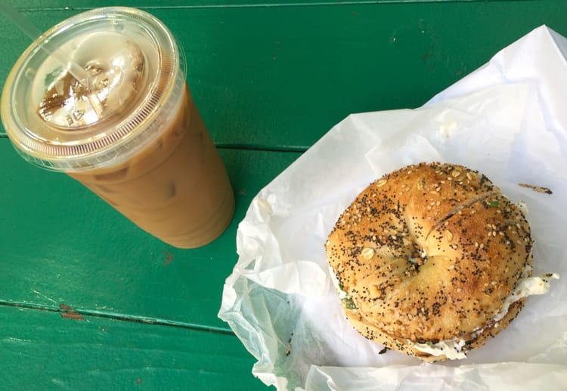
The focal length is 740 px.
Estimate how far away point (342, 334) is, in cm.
45.0
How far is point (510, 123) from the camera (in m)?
0.455
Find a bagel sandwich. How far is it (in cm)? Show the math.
Location: (432, 260)
Opposite edges: (327, 258), (556, 276)
Size in pixels = sqrt((556 - 327)^2 + (276 - 258)^2) = 230 px
Actual size ≈ 12.5 cm
Distance = focal length * actual size / size in pixels = 740 * 12.5 / 230 = 40.2 cm
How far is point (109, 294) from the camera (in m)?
0.506
